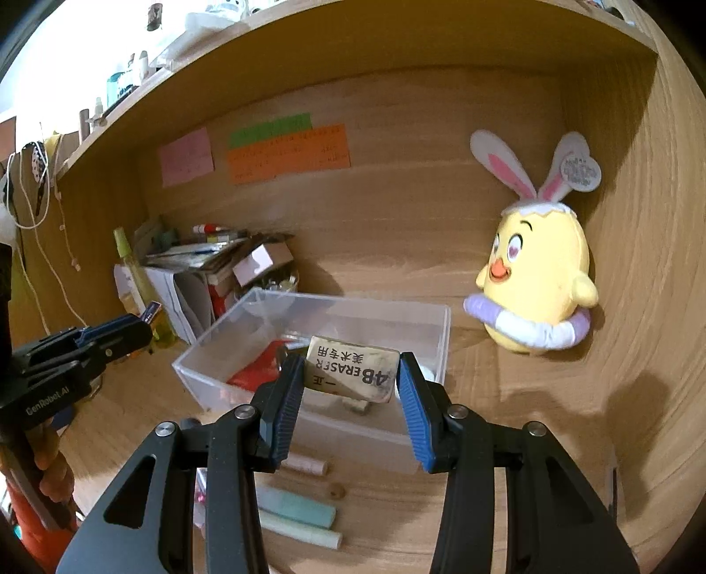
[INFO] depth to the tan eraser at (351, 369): 11.2 cm
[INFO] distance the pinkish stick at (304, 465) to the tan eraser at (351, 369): 15.3 cm
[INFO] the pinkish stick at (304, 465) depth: 20.2 cm
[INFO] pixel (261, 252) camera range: 37.8 cm
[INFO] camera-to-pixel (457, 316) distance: 37.3 cm
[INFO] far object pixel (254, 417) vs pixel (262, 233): Pixel (262, 233)
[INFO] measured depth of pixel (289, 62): 20.3 cm
